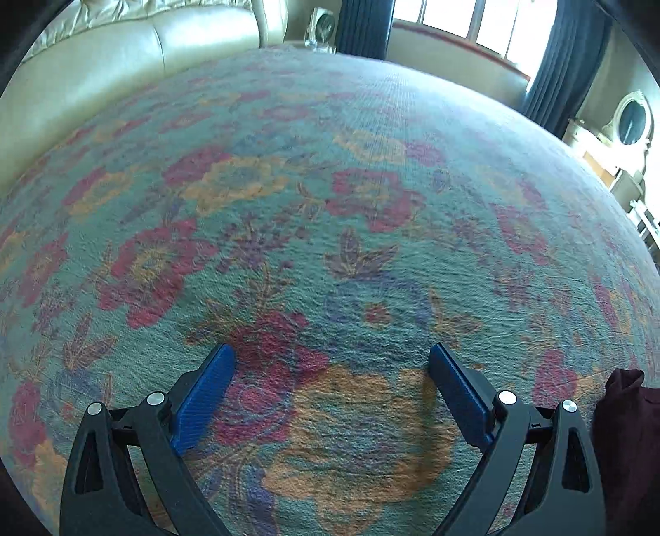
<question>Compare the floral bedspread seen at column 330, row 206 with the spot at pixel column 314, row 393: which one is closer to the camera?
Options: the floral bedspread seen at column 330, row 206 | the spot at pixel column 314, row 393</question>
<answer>the spot at pixel column 314, row 393</answer>
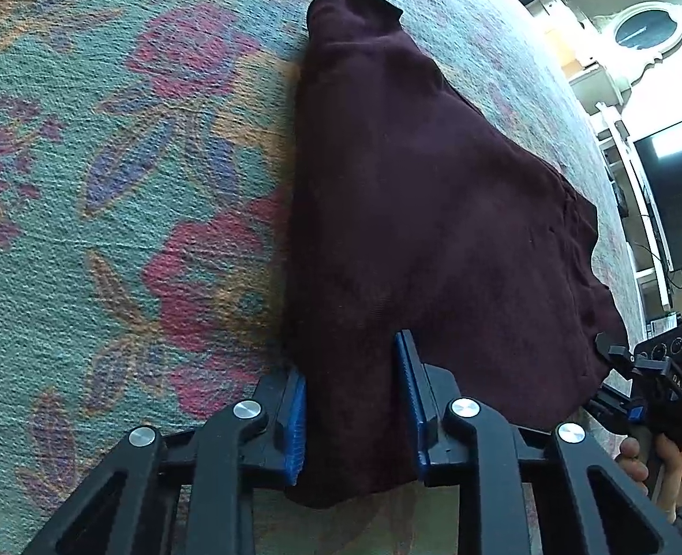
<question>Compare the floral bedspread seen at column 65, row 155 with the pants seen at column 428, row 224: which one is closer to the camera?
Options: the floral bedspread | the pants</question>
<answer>the floral bedspread</answer>
